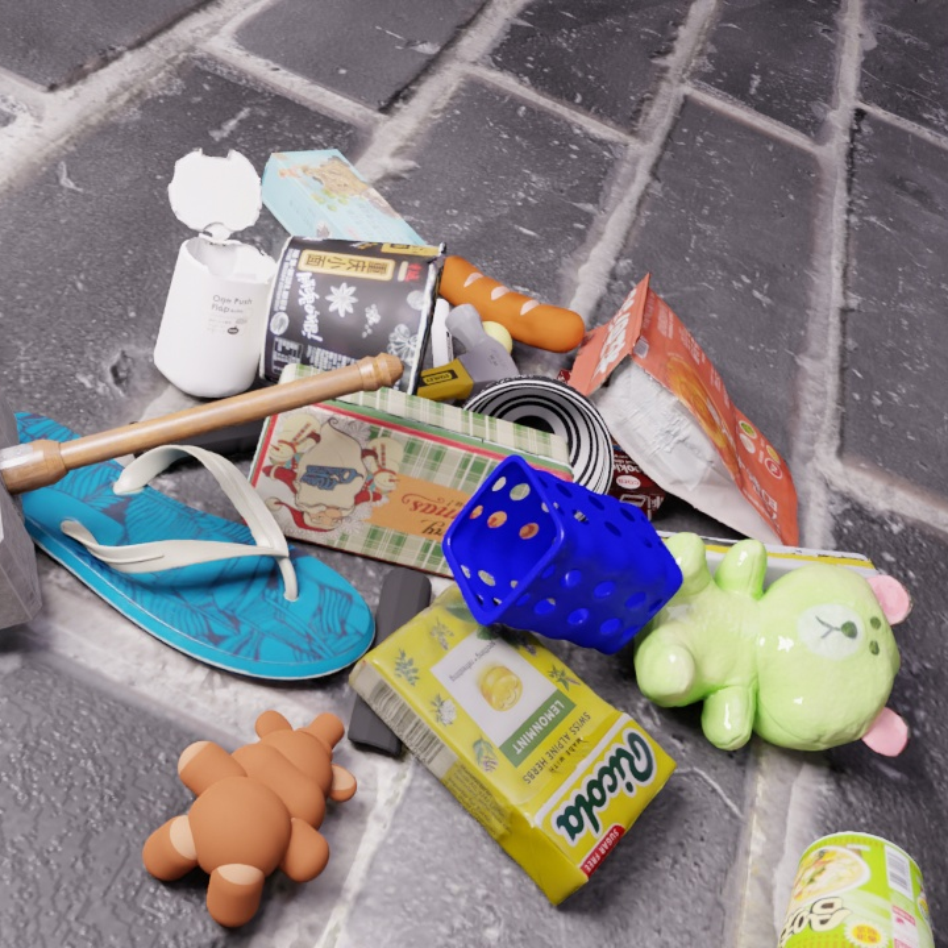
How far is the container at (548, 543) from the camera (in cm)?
76.1
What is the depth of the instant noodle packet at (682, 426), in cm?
98.1
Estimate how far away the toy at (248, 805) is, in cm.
64.5
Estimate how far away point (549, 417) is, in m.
0.851
